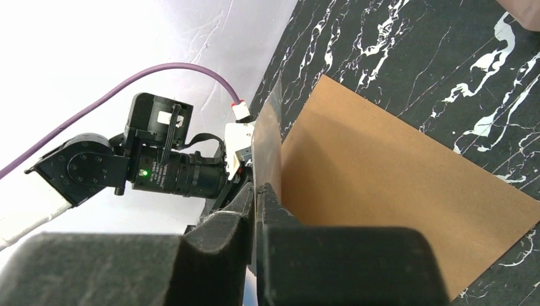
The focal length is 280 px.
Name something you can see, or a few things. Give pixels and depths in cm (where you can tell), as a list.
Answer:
- brown backing board (395, 185): 28.6 cm
- thin clear sheet (267, 136)

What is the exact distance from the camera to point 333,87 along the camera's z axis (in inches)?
15.71

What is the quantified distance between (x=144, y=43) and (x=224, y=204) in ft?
1.058

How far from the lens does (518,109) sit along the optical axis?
0.219 metres

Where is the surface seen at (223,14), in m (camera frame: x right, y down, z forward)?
(-0.087, -0.264, 0.514)

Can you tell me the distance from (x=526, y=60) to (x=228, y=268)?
287mm

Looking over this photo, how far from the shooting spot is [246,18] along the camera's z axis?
1.752 feet

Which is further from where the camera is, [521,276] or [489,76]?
[489,76]

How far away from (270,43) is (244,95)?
0.400 feet

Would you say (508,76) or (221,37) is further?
(221,37)

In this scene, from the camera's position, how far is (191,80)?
0.541 meters

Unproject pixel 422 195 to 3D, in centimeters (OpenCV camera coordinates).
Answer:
(14.5, 3.8, 26.2)

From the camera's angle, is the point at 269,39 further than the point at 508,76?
Yes

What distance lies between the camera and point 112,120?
0.511m

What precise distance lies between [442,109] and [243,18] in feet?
1.346

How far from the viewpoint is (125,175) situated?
1.011ft

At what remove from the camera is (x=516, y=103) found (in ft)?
0.725

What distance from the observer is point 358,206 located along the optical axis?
0.316 metres
